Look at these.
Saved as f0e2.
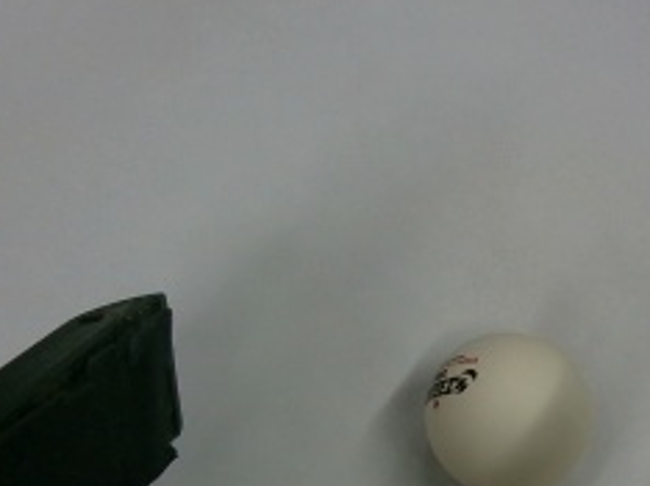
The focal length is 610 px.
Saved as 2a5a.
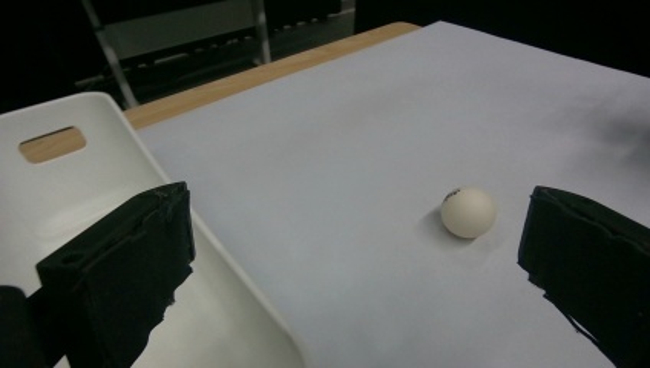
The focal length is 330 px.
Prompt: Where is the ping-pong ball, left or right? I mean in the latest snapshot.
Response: right

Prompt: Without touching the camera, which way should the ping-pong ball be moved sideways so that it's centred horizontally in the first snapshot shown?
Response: left

